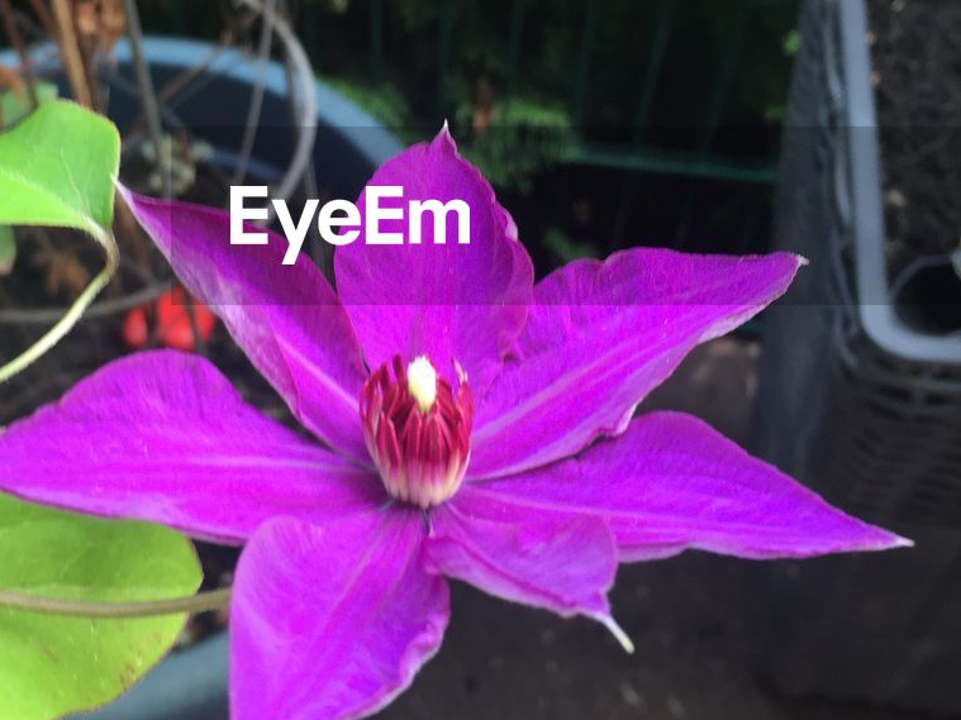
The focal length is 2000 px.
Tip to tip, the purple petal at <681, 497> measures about 6.3 centimetres.
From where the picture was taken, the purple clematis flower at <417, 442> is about 29.1 centimetres away.
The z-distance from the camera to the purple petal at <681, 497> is 28.4 centimetres.
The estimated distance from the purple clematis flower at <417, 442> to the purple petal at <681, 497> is 3.9 centimetres.
